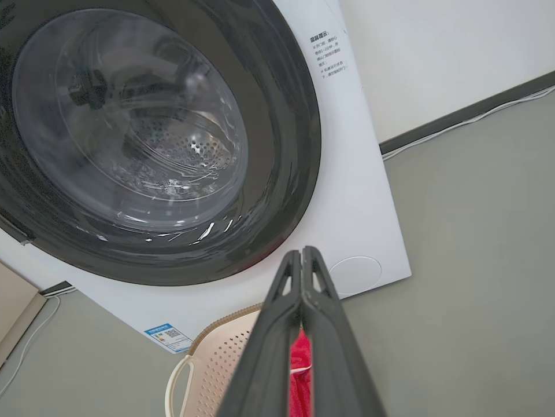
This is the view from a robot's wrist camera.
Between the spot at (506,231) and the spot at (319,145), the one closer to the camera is the spot at (319,145).
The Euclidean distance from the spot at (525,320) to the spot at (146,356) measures 0.86 m.
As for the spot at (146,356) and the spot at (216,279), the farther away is the spot at (146,356).
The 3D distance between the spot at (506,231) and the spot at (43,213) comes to 0.80 m.
